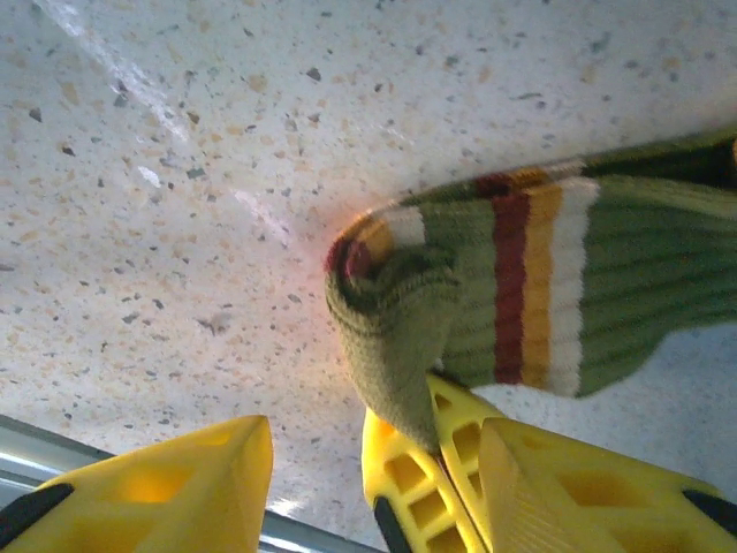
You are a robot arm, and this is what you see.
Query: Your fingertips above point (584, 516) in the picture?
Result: Yes.
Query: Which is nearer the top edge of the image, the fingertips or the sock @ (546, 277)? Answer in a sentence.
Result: The sock @ (546, 277) is nearer the top of the image than the fingertips.
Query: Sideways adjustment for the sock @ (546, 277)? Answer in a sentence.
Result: For the fingers to line up with the sock @ (546, 277), the hand should shift 4.9 cm right.
